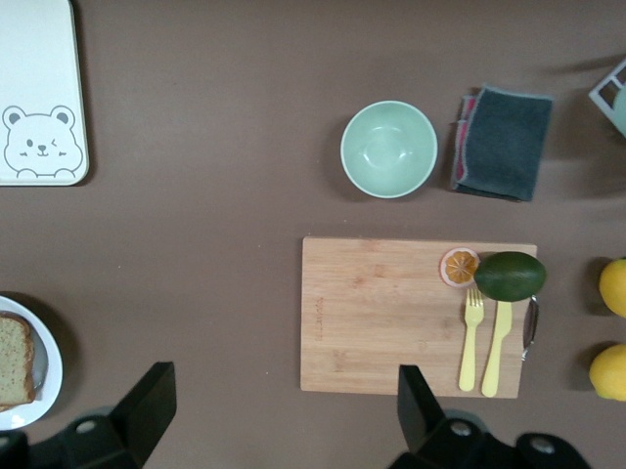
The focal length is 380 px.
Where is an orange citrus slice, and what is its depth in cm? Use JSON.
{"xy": [460, 263], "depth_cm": 53.1}
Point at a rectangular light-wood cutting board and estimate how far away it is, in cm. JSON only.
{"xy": [381, 312], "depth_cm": 55.3}
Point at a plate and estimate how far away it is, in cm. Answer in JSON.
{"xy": [46, 365], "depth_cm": 58.5}
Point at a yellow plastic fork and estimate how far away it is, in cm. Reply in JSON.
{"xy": [474, 312], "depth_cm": 53.7}
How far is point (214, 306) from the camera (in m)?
0.576
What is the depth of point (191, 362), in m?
0.593
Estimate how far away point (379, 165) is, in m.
0.522
